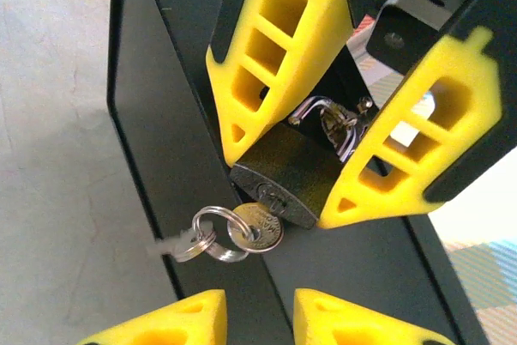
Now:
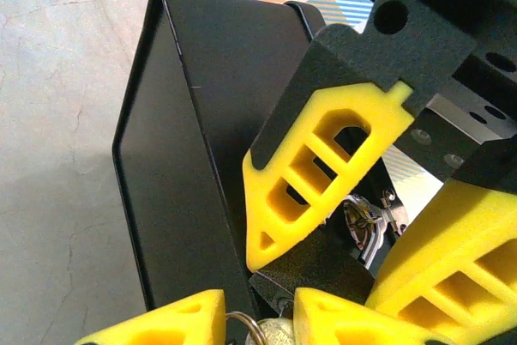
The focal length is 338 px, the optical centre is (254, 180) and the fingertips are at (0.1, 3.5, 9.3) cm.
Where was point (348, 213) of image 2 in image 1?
[324, 119]
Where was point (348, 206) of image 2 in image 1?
[324, 113]
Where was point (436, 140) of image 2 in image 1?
[409, 42]
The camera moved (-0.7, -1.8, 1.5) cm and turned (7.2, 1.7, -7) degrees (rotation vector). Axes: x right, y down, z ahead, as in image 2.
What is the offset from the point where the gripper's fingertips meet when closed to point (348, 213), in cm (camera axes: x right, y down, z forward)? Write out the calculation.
Match in image 1: (324, 119)
Lens distortion: small
Corrected for the turn = (324, 119) rotated by (-7.2, -1.7, 7) degrees = (317, 170)
Disparity in y = 170 − 213 = -43 px
Pixels from centre = 170 − 180 = -10 px
Depth = (focal length × move down − pixels from centre × move ahead) ÷ disparity = (338 × (-1.8) − (-10) × 1.5) ÷ (-43) = (-608.4 − (-15)) ÷ (-43) = -593.4 ÷ (-43) = 13.8 cm
Right of the camera = (x − centre x) × depth ÷ focal length = (348 − 254) × 13.8 ÷ 338 = 3.8 cm
Down from the camera = (y − centre y) × depth ÷ focal length = (213 − 180) × 13.8 ÷ 338 = 1.3 cm
From the fingertips = (right, down, depth) − fingertips = (3.8, 1.3, 13.8) − (0.1, 3.5, 9.3) = (3.7, -2.2, 4.5) cm
Would the fingertips close on that exact spot? no
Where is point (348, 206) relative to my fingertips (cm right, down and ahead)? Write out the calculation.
Match in image 1: (324, 113)
Lens distortion: small
Corrected for the turn = (324, 113) rotated by (-7.2, -1.7, 7) degrees = (318, 165)
Disparity in y = 165 − 206 = -41 px
Pixels from centre = 165 − 180 = -15 px
Depth = (focal length × move down − pixels from centre × move ahead) ÷ disparity = (338 × (-1.8) − (-15) × 1.5) ÷ (-41) = (-608.4 − (-22.5)) ÷ (-41) = -585.9 ÷ (-41) = 14.3 cm
Right of the camera = (x − centre x) × depth ÷ focal length = (348 − 254) × 14.3 ÷ 338 = 4.0 cm
Down from the camera = (y − centre y) × depth ÷ focal length = (206 − 180) × 14.3 ÷ 338 = 1.1 cm
From the fingertips = (right, down, depth) − fingertips = (4.0, 1.1, 14.3) − (0.1, 3.5, 9.3) = (3.9, -2.4, 5.0) cm
Would the fingertips close on that exact spot? no
